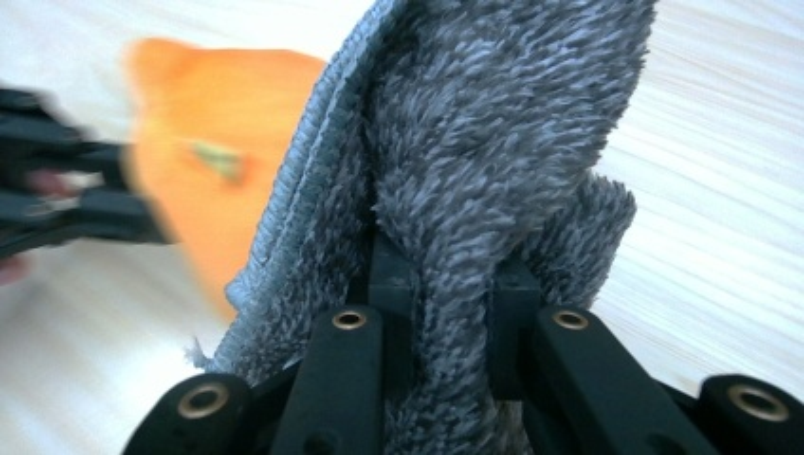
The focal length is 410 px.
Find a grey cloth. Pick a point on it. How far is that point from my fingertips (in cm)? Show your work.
Where the fingertips would meet: at (433, 251), depth ≈ 11.2 cm
Grey cloth: at (484, 162), depth ≈ 7.5 cm
Forward = object depth − fingertip depth = 7.5 − 11.2 = -3.7 cm
Right of the fingertips ≈ 0.6 cm
Down from the fingertips ≈ -1.8 cm
Total distance = √(forward² + right² + down²) = √((-3.7)² + 0.6² + (-1.8)²) = 4.2 cm
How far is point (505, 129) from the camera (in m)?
0.07
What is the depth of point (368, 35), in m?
0.08
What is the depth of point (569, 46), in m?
0.07
